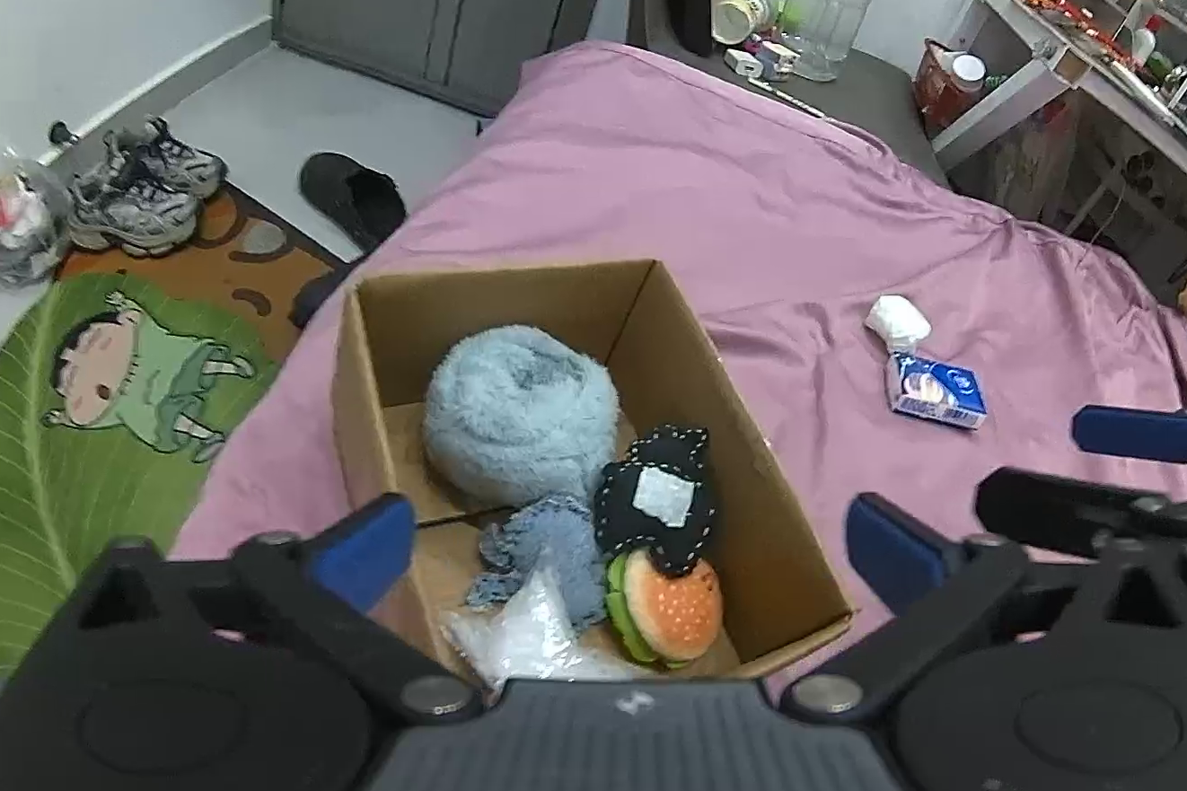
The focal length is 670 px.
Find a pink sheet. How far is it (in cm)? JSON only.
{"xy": [782, 217], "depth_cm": 55.0}
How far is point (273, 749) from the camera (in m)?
0.044
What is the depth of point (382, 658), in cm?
6.3
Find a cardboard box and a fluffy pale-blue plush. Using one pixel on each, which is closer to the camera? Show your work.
Cardboard box: at (622, 311), depth: about 35.5 cm
Fluffy pale-blue plush: at (523, 416), depth: about 27.6 cm
Compare the depths: 27.6 < 35.5
Answer: fluffy pale-blue plush
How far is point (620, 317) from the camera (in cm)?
35.8
